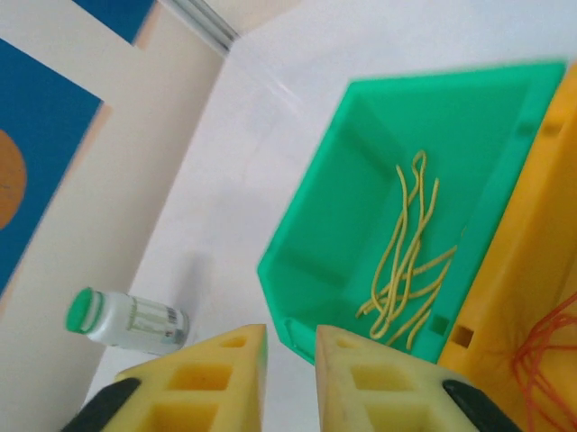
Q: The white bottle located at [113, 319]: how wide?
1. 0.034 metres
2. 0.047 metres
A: 2.
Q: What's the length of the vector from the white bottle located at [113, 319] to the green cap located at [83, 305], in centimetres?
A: 2.8 centimetres
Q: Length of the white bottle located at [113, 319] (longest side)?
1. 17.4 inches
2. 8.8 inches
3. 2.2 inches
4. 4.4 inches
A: 4.
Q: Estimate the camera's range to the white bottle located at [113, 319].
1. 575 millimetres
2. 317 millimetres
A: 2.
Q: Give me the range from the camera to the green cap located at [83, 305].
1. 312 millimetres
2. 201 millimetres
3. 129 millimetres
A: 1.
